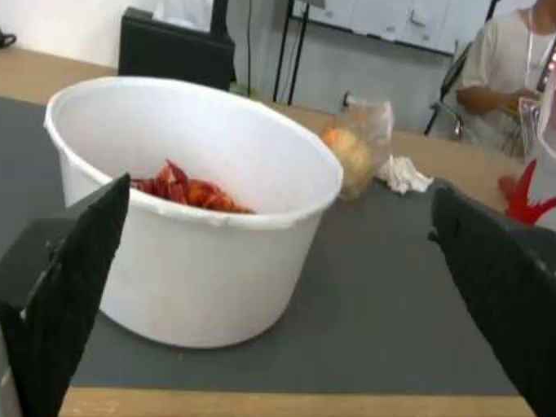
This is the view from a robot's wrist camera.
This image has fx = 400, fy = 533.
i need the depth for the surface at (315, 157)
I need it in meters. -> About 0.351 m from the camera.
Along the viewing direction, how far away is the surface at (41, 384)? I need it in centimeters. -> Somewhere near 7.8 cm.
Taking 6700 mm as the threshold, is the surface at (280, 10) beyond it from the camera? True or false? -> false
